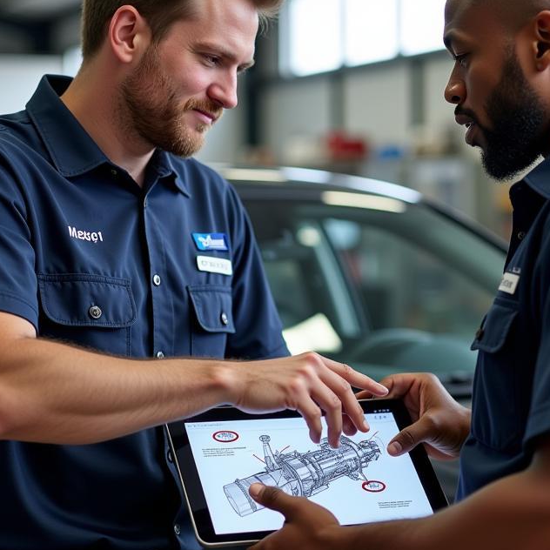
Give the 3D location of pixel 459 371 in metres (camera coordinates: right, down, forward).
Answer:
(0.46, 0.24, 2.77)

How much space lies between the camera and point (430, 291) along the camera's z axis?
3.33 metres

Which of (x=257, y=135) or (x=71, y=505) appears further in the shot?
(x=257, y=135)

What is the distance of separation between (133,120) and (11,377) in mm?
499

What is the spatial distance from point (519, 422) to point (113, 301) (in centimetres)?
70

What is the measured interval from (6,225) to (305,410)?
48cm

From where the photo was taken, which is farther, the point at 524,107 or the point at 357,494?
the point at 357,494

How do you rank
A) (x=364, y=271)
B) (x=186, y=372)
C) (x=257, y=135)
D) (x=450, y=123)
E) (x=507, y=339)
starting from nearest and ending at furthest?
(x=507, y=339)
(x=186, y=372)
(x=364, y=271)
(x=450, y=123)
(x=257, y=135)

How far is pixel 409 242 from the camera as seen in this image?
3.20 m

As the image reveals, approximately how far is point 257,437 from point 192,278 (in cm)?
29

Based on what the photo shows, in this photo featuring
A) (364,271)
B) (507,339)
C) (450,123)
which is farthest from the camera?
(450,123)

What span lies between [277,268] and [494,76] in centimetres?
181

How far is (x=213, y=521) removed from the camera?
5.13 feet

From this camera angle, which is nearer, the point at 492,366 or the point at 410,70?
the point at 492,366

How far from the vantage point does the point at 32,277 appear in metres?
1.57

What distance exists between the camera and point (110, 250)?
1.71 metres

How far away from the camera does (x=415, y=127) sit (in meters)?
12.1

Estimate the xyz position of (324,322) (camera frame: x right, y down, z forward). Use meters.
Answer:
(0.14, 0.13, 3.11)

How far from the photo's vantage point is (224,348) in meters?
1.90

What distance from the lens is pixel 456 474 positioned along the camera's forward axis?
209 cm

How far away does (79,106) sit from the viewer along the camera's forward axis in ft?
5.82

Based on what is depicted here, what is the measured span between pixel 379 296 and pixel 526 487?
2.44 m

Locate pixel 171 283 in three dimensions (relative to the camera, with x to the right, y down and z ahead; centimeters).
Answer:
(-16, 1, 177)
